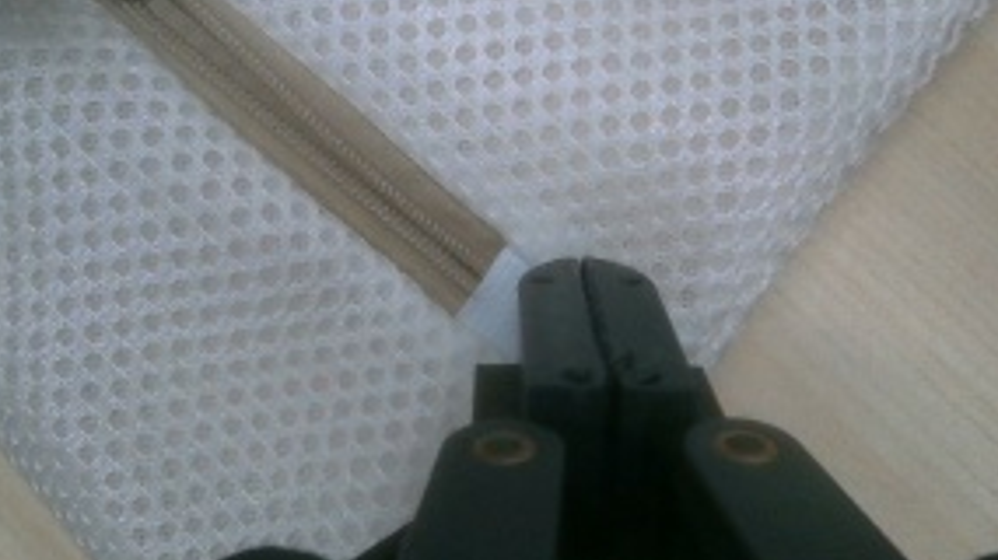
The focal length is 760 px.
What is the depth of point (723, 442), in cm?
6.7
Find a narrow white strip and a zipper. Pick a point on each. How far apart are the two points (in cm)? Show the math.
Narrow white strip: pixel (488, 313), depth: about 10.5 cm
Zipper: pixel (260, 89), depth: about 11.8 cm
Gap across the image: about 5.0 cm
Depth gap = 11.8 - 10.5 = 1.3 cm
Straight-line distance = sqrt(gap across the image^2 + depth gap^2) = sqrt(5.0^2 + 1.3^2) = 5.2 cm
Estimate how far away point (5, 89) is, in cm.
12.1
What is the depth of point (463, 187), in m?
0.114
